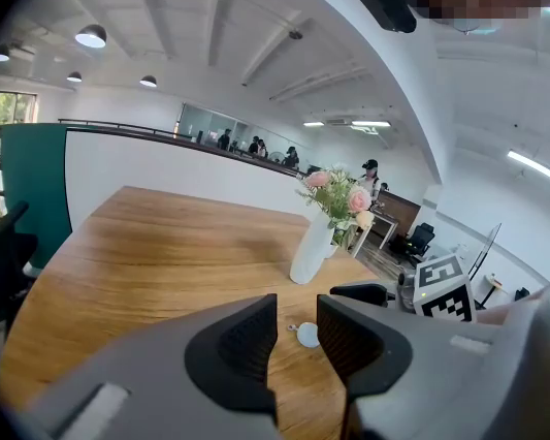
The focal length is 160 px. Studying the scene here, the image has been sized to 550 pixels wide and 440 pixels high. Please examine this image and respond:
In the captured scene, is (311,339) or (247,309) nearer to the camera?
(247,309)

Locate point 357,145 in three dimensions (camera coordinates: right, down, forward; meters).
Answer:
(2.700, -2.552, 4.471)

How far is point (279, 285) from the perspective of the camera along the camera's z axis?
376 millimetres

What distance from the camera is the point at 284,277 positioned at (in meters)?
0.412

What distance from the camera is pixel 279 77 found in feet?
11.965

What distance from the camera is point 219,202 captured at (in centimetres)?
75.7

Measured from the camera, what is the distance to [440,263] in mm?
124

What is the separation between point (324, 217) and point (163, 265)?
0.377m

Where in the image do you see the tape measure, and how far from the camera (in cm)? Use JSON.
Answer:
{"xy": [306, 335], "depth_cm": 25.7}

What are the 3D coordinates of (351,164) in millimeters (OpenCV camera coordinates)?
(2492, -1864, 4616)

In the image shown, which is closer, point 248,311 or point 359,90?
point 248,311

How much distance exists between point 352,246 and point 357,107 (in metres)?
3.896

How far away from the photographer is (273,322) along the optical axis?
10.5cm

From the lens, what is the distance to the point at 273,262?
459mm

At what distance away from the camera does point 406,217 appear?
11.070 ft

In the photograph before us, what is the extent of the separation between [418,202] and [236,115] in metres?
6.303

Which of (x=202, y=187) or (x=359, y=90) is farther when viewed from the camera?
(x=359, y=90)

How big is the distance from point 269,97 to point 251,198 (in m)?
5.962
